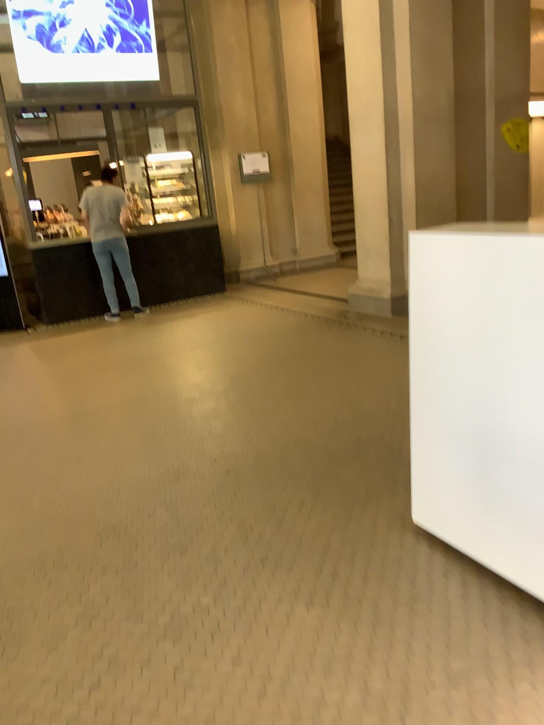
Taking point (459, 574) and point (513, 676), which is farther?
point (459, 574)

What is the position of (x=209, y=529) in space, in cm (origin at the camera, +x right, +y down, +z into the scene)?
(-27, 72, 255)

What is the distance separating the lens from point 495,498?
75.6 inches

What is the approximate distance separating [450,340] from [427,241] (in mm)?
316

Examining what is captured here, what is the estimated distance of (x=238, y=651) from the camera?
1872 mm

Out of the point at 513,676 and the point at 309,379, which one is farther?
the point at 309,379

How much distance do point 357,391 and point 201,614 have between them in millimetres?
2216

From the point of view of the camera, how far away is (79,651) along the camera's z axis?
1.94 m

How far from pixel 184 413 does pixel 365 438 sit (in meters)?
1.25

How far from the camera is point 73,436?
147 inches

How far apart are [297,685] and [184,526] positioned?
100 centimetres

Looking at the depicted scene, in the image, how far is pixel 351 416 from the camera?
3.61 metres

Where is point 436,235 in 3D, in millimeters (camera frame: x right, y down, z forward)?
(498, -382, 1841)

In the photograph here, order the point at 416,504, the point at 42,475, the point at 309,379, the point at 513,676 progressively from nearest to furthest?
the point at 513,676
the point at 416,504
the point at 42,475
the point at 309,379

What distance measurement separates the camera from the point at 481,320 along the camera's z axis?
1.76 meters

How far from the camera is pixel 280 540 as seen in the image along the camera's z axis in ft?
7.93

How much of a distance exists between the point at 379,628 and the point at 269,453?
1.41 metres

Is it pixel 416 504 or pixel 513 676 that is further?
pixel 416 504

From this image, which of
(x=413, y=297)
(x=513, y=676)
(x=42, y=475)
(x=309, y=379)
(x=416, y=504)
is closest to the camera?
(x=513, y=676)

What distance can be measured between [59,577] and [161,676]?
28.9 inches

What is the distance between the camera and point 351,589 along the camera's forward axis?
2096 millimetres

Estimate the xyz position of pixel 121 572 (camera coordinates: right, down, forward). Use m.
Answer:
(-0.58, 0.82, 2.33)

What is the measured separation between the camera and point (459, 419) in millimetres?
1960
